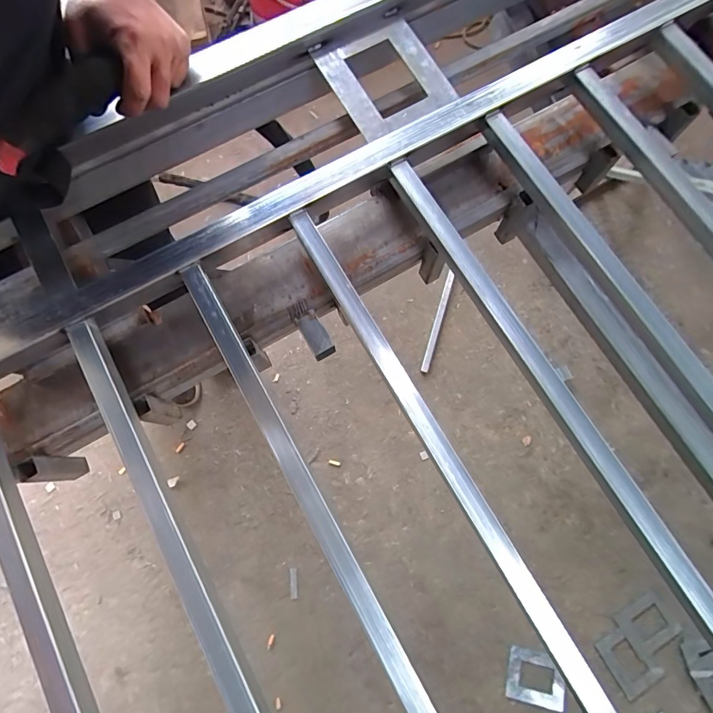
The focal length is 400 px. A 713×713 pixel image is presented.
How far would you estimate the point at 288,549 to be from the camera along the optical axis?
1.104 metres

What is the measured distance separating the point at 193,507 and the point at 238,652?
1.273ft

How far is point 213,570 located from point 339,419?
537 millimetres

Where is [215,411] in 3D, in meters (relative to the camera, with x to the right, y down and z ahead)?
(-0.424, 0.166, 1.200)

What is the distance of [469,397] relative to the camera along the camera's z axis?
4.090 feet

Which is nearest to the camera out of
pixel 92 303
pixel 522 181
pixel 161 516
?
pixel 161 516

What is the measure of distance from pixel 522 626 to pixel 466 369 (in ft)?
2.275

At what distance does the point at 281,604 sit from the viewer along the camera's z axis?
1076 mm

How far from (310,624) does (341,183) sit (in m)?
1.101

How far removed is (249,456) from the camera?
1.163 metres

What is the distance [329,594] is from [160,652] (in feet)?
1.555

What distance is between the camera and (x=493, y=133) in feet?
1.454

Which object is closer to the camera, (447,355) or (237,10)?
(447,355)

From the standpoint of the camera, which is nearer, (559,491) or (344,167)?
(344,167)

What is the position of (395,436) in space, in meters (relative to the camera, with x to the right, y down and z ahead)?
(0.115, 0.236, 1.175)

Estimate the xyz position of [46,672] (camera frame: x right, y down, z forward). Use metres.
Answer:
(-0.242, 0.247, 0.313)

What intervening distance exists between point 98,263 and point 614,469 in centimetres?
58.1

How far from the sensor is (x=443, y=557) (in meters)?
1.133

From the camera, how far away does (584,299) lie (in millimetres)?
549

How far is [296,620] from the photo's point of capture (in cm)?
106.2

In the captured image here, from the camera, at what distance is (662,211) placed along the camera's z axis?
1.349 meters

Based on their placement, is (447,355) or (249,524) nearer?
(249,524)

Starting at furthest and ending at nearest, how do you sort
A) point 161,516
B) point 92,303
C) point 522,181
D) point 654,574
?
1. point 654,574
2. point 522,181
3. point 92,303
4. point 161,516
